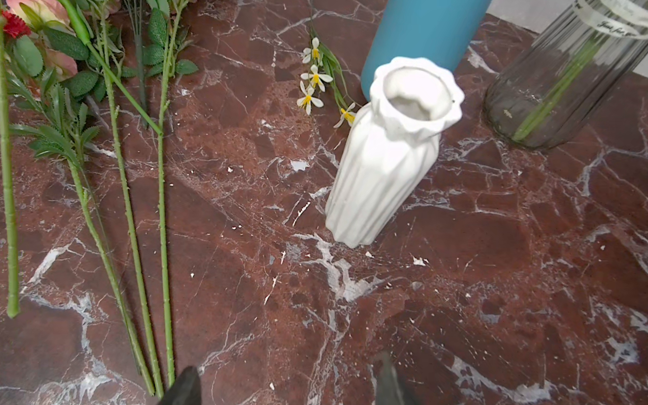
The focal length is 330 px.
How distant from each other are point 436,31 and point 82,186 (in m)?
0.370

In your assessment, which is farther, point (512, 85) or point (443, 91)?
point (512, 85)

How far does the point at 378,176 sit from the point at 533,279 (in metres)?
0.235

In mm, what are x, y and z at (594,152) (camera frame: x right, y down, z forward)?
(321, -57, 432)

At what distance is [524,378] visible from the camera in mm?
314

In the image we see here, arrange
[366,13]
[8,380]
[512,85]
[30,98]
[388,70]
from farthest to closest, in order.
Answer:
[366,13] → [512,85] → [30,98] → [8,380] → [388,70]

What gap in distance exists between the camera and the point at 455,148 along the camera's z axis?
40.9cm

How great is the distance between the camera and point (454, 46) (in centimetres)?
32.6

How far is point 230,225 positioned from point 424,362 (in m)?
0.218

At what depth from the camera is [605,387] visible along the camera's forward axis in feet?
1.055

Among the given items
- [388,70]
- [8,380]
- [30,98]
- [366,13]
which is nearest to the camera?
[388,70]

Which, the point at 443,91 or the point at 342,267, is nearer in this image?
the point at 443,91

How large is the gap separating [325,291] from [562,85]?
0.979 ft

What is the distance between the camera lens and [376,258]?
33.9cm

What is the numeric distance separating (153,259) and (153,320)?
0.055m

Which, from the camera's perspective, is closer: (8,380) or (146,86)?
(8,380)

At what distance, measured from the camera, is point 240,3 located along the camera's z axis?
0.472 m

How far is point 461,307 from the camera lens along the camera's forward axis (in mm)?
331

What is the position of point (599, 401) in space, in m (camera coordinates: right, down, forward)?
(0.235, 0.160, 0.316)

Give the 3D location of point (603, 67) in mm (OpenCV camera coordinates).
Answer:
(247, -113, 321)

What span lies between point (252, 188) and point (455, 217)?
0.222 meters

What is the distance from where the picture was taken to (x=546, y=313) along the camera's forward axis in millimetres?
342

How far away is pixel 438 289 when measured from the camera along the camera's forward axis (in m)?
0.335
